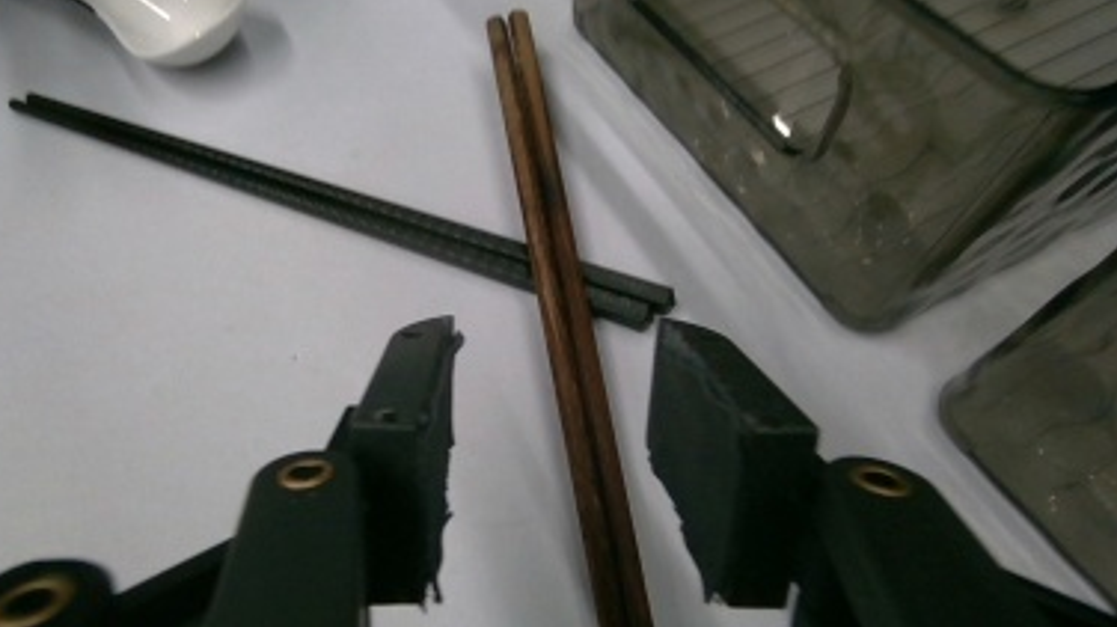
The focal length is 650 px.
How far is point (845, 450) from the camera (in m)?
0.15
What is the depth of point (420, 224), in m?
0.19
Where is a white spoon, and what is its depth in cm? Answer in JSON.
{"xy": [173, 25], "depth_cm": 23.3}
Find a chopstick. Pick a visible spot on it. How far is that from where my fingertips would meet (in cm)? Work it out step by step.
Where the fingertips would meet: pixel (540, 358), depth ~ 11.2 cm
Chopstick: pixel (622, 610), depth ~ 13.3 cm
Ahead = object depth - fingertip depth = 13.3 - 11.2 = 2.1 cm
Right of the fingertips ~ 1.9 cm
Down from the fingertips ~ 5.3 cm
Straight-line distance = sqrt(ahead**2 + right**2 + down**2) = sqrt(2.1**2 + 1.9**2 + 5.3**2) = 6.0 cm
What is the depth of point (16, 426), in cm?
17.3
